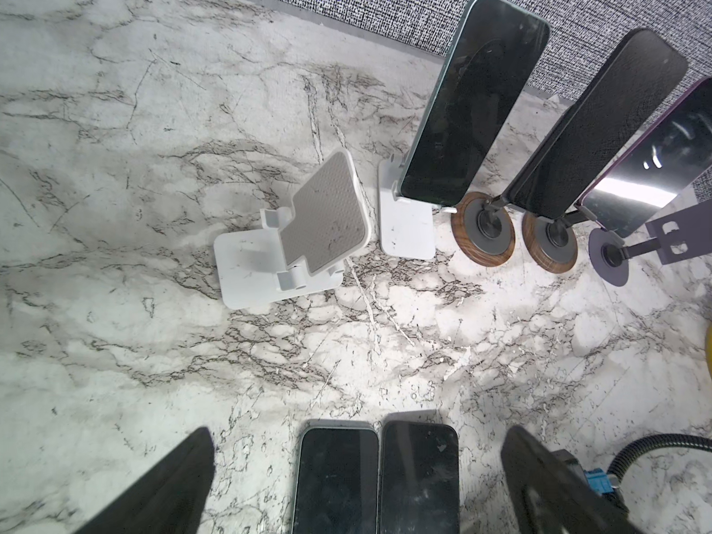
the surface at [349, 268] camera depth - 30.7 centimetres.
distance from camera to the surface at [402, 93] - 40.0 centimetres.
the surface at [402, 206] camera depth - 34.0 centimetres.
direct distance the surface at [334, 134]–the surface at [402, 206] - 11.0 centimetres.
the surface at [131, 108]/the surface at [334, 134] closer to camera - The surface at [131, 108].
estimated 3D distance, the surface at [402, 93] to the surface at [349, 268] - 24.5 centimetres.
